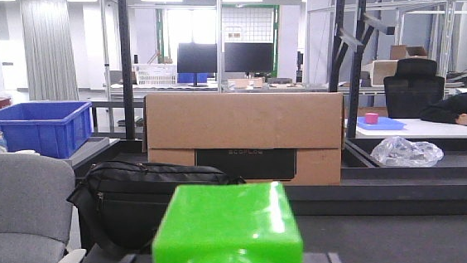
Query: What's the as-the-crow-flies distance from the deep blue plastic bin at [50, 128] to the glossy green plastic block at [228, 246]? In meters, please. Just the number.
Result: 1.535
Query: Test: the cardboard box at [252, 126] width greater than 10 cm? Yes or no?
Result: yes
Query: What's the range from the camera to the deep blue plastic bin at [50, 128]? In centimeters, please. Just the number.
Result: 147.7
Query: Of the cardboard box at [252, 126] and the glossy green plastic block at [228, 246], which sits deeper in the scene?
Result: cardboard box
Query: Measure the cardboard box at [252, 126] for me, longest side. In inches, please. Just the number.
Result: 17.6
